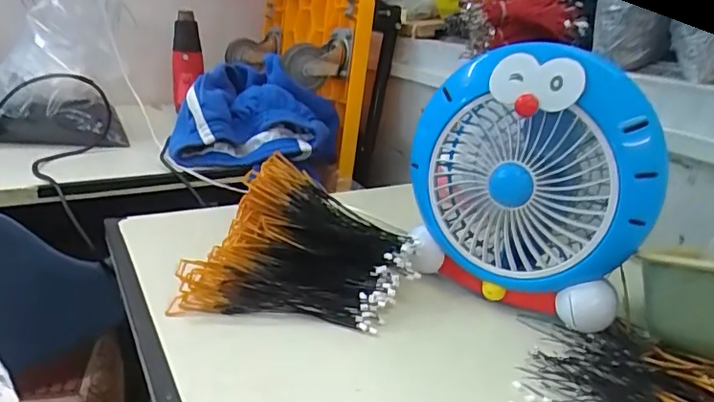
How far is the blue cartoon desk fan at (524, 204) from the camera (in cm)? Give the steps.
Endpoints: (570, 45), (572, 329)
True size ≈ 29.8 cm
Size in the image = √((572 − 570)² + (329 − 45)²) = 284 px
Focal length ≈ 540 px
Distance from the camera = focal length × true size ÷ size in the image = 540 × 29.8 ÷ 284 = 56.7 cm
